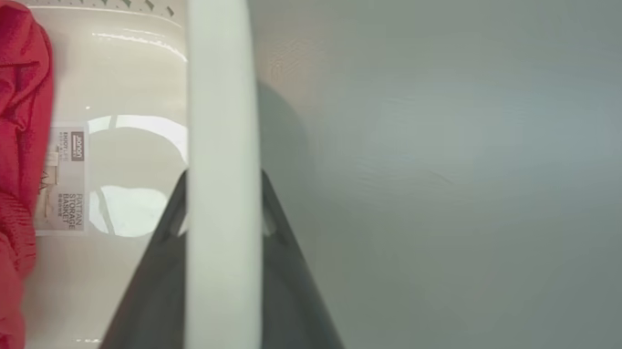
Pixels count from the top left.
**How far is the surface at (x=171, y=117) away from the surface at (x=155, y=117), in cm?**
0.7 centimeters

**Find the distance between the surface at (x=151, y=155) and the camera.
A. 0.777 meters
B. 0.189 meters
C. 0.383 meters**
B

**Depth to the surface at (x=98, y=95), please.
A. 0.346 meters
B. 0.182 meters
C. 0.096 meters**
B

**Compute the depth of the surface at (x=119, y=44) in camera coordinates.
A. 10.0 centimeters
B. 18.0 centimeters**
B

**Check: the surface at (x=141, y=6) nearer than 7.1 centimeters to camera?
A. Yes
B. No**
B

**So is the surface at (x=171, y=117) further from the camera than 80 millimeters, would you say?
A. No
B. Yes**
B

